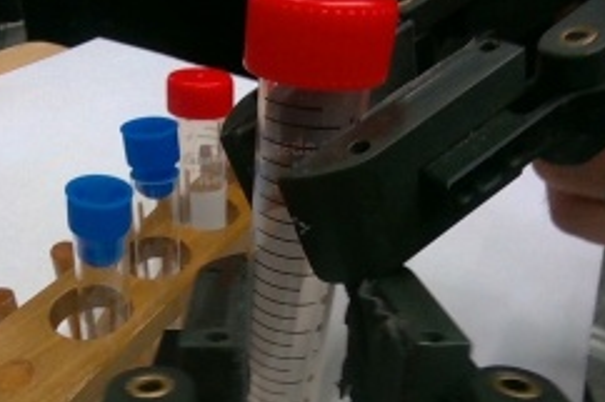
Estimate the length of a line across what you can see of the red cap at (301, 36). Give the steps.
True size ~ 2.1 cm
Opposite edges: (246, 36), (393, 36)
Size in the image = 393 - 246 = 147 px
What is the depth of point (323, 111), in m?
0.08
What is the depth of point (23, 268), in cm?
29.3
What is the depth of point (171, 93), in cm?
16.5
